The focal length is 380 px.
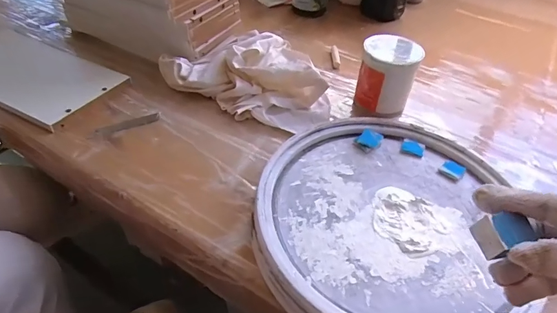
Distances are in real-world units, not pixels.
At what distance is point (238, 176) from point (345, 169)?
0.130 metres

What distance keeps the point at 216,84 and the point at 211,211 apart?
0.227m

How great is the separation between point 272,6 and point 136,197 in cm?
61.6

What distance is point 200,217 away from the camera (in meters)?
0.412

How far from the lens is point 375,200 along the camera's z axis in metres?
0.419

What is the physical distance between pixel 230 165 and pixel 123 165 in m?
0.130

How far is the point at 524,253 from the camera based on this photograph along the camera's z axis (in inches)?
9.85

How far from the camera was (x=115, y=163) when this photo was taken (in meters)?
0.463

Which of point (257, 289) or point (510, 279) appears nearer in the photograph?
point (510, 279)

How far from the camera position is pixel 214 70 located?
56.9 cm

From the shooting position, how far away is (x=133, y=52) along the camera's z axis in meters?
0.685

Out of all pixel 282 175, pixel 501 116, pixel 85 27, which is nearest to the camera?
pixel 282 175

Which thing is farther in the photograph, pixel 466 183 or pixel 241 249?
pixel 466 183

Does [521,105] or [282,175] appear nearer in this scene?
[282,175]

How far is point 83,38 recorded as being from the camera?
716 mm

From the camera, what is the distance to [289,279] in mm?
328

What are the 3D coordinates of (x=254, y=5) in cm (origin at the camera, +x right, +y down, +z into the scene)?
(-5.5, -35.3, 87.9)

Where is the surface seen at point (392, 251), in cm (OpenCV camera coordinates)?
(11.3, 9.4, 37.2)

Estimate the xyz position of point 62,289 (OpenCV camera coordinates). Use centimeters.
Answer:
(-30.2, 18.6, 52.6)

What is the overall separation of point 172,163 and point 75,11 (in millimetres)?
423

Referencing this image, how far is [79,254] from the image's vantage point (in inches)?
39.20

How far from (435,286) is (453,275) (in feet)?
0.079

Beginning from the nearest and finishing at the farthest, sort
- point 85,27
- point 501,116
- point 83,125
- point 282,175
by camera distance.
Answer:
1. point 282,175
2. point 83,125
3. point 501,116
4. point 85,27
